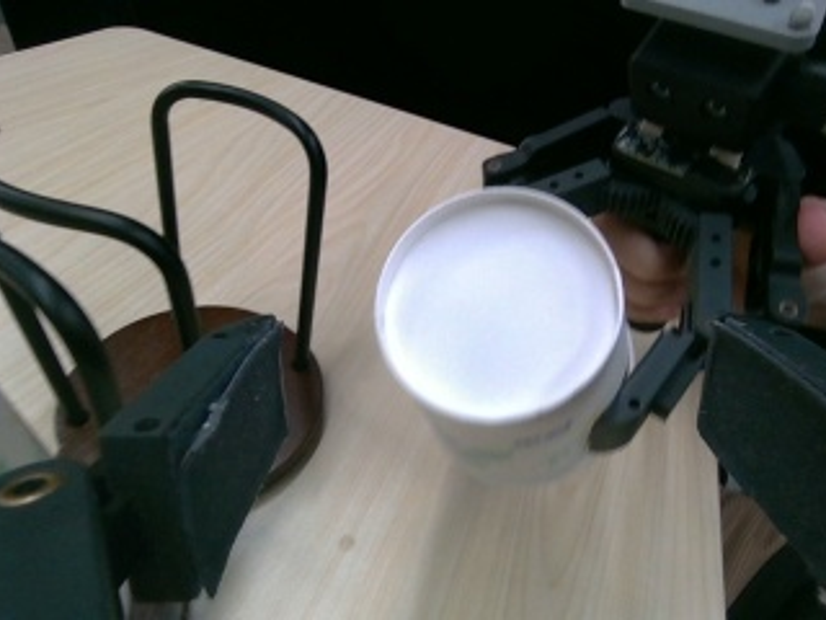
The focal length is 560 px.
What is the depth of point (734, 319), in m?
0.09
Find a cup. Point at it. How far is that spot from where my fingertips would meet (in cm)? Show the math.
Where the fingertips would meet: at (487, 347), depth ~ 11.4 cm
Cup: at (504, 342), depth ~ 11.8 cm
Forward = object depth - fingertip depth = 11.8 - 11.4 = 0.4 cm
Right of the fingertips ~ 0.4 cm
Down from the fingertips ~ -0.1 cm
Total distance = sqrt(forward**2 + right**2 + down**2) = sqrt(0.4**2 + 0.4**2 + (-0.1)**2) = 0.6 cm
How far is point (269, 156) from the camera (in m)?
0.42
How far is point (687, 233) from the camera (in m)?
0.19
